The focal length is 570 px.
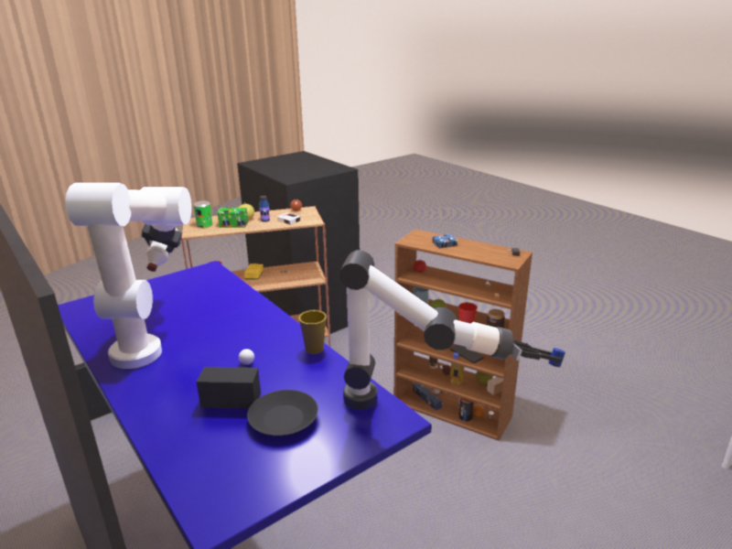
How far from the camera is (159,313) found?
1.899 meters

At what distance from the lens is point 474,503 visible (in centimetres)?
234.2

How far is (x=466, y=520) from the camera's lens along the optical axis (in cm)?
226.9

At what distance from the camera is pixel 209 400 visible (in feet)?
4.739

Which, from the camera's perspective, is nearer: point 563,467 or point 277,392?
point 277,392

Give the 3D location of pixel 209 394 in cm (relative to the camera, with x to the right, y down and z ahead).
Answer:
(-39.1, 30.1, 143.7)

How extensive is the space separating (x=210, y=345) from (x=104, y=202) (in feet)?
1.740

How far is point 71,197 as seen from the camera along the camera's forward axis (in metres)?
1.406

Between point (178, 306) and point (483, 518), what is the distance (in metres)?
1.435

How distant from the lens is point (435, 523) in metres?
2.255

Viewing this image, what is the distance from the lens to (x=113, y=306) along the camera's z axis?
1.542m

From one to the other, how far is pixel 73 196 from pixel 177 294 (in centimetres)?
67.0

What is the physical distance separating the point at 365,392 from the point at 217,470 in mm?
395

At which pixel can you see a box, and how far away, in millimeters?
(228, 387), 1424 millimeters

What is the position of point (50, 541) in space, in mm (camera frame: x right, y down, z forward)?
(-1212, 1026, 2206)

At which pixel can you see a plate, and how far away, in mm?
[283,412], 1430 mm

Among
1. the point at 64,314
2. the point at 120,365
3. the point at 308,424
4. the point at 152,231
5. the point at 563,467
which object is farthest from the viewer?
the point at 563,467

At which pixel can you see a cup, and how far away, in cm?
(313, 330), 162.5 cm

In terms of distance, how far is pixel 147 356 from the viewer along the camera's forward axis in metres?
1.619

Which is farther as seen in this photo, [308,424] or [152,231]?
[152,231]
